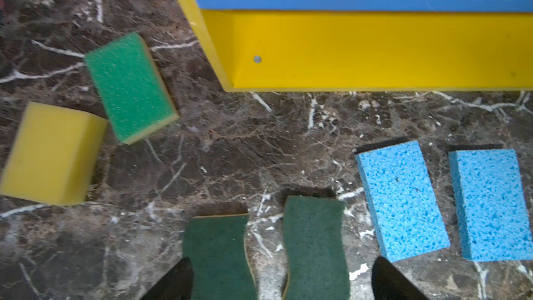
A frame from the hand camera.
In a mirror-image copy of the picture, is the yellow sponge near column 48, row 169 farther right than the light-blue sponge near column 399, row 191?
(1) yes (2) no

1

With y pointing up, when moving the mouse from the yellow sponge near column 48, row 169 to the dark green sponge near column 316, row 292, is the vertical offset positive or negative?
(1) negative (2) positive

1

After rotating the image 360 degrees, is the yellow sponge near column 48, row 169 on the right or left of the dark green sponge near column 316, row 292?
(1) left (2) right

1

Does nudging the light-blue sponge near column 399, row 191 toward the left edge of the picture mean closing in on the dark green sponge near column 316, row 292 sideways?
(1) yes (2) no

1

